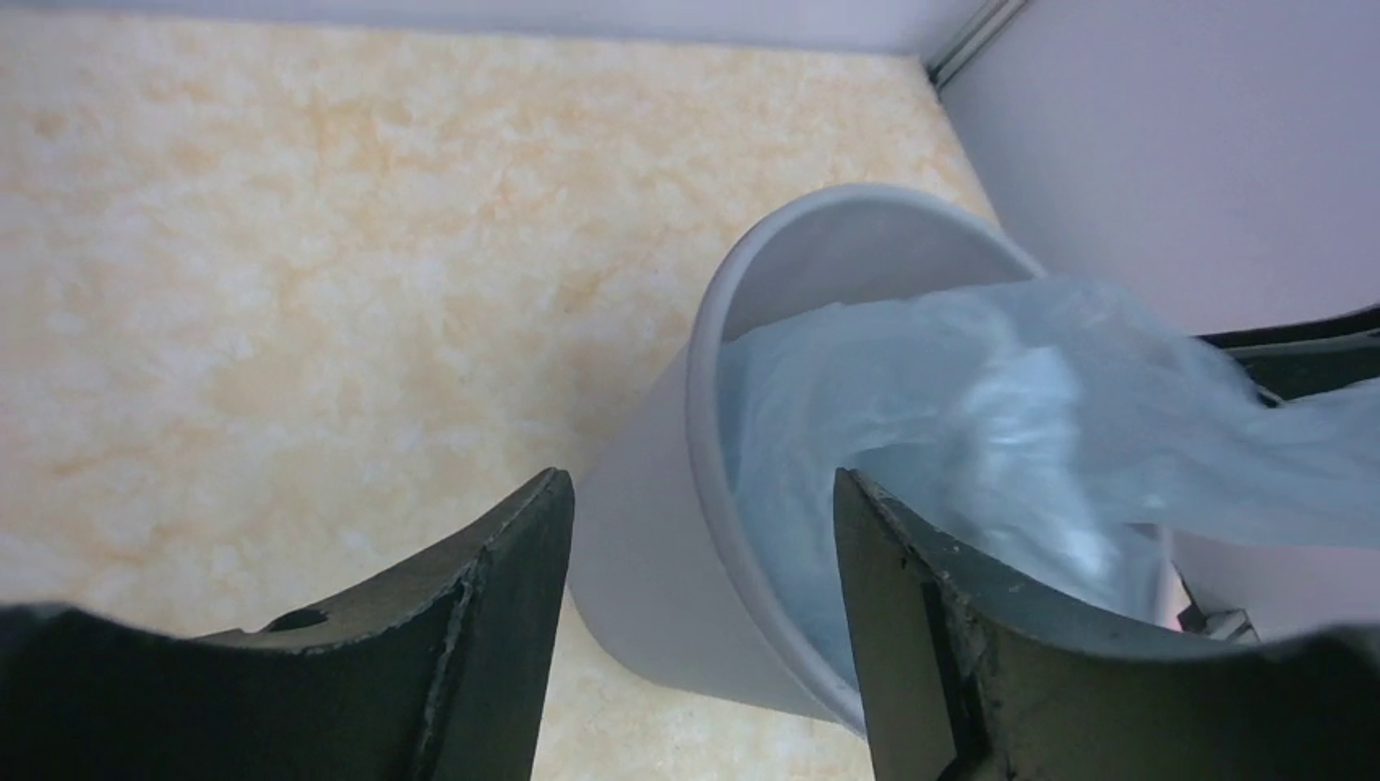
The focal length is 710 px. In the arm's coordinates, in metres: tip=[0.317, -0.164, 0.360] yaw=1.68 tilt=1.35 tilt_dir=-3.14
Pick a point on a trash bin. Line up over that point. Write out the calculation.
Trash bin: at (864, 243)
Spot straight below the gripper: (473, 645)
Offset right in the image ≈ 0.127 m
Offset up in the image ≈ 0.166 m
Image right, in the arm's axes = (cos(yaw), sin(yaw)) = (cos(1.68), sin(1.68)) = (-0.109, 0.994)
Image up, in the arm's axes = (-sin(yaw), cos(yaw)) = (-0.994, -0.109)
Move = offset right × image right + offset up × image up = 0.127 × (-0.109, 0.994) + 0.166 × (-0.994, -0.109) = (-0.179, 0.108) m
New position = tip + move = (0.317, -0.164) + (-0.179, 0.108) = (0.138, -0.056) m
Distance to move = √((-0.179)² + 0.108²) = 0.209 m
Lined up to begin with (within 0.02 m)? 0.209 ≥ 0.02, so no
